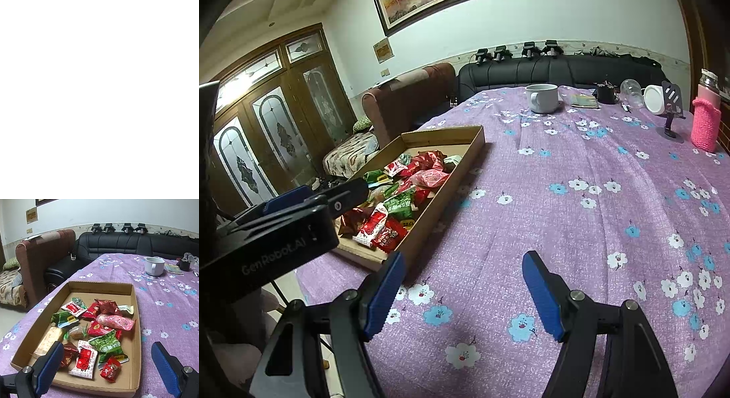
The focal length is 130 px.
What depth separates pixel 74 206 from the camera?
1581mm

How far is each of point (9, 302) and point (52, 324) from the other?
1717 millimetres

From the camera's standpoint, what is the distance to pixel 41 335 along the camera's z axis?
0.25 m

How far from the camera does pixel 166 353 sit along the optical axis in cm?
8.4

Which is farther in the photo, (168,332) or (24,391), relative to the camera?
(168,332)

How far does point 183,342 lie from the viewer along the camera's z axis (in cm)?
22.0

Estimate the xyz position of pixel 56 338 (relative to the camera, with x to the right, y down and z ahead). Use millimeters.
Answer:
(-84, 77, 238)

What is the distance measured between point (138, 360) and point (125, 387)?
0.05 metres

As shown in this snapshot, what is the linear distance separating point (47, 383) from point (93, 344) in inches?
5.66

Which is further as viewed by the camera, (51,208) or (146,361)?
(51,208)

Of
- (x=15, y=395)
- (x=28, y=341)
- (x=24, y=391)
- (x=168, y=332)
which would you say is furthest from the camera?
(x=168, y=332)

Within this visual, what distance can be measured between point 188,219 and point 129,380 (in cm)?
192.9

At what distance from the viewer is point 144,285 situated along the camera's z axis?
1.403ft

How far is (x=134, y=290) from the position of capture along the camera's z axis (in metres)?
0.34

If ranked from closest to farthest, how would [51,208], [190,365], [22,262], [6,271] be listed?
[190,365] → [22,262] → [51,208] → [6,271]

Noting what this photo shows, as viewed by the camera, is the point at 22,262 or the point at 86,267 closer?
the point at 86,267

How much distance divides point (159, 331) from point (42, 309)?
29.7 cm

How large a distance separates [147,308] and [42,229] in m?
2.34

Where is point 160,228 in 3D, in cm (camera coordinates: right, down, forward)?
(78.9, -94.3, 141.6)

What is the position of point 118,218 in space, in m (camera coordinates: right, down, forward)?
(0.244, -1.092, 1.525)

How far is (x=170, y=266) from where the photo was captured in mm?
591

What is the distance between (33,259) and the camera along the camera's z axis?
1.18 m

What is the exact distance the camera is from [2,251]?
7.602ft
